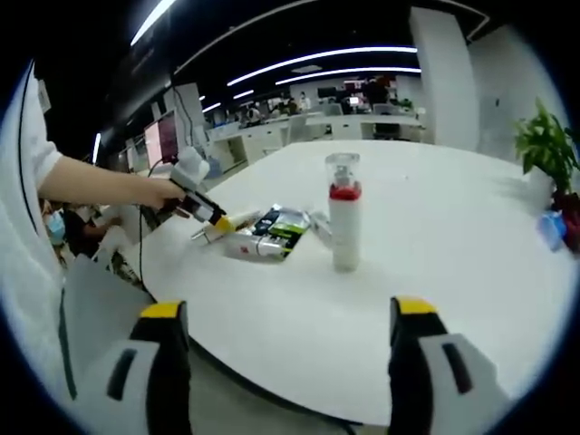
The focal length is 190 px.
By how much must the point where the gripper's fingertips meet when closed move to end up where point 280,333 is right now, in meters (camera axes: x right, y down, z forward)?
(-0.021, 0.090, 0.078)

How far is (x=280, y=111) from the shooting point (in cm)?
520.3

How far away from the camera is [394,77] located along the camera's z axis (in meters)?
4.120

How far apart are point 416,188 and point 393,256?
277mm

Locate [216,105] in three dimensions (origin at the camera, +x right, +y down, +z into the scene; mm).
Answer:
(-2253, -3472, 4896)

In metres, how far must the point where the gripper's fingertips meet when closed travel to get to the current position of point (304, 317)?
0.118

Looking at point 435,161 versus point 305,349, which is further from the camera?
point 435,161

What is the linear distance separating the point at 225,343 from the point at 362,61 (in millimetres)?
6709

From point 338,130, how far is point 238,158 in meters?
2.457

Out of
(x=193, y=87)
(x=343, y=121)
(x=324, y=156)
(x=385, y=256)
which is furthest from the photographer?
(x=193, y=87)

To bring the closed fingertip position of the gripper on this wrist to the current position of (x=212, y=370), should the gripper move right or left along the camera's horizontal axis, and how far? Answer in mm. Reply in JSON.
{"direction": "left", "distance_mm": 115}

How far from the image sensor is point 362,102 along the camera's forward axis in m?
3.948

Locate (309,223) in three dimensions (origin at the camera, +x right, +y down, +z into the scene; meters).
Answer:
(0.044, 0.014, 0.393)

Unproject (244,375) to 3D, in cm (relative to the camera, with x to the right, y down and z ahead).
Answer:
(-5.1, 18.4, 15.7)

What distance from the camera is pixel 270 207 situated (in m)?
0.490

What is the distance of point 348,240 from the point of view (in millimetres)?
243

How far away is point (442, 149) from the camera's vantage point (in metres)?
0.695

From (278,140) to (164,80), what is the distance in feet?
7.769

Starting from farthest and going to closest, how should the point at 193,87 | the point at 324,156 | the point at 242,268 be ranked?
the point at 193,87 > the point at 324,156 > the point at 242,268

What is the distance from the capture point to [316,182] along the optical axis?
0.572 meters

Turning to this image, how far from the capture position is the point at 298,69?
15.417 feet

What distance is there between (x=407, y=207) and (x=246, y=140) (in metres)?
3.043

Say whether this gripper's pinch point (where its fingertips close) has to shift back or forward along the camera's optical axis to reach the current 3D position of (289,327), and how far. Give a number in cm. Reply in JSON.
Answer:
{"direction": "forward", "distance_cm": 8.3}

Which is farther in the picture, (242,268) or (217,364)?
(242,268)

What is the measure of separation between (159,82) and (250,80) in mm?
5808

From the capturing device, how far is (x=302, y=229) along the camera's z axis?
1.242ft

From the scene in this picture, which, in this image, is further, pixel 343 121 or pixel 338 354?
pixel 343 121
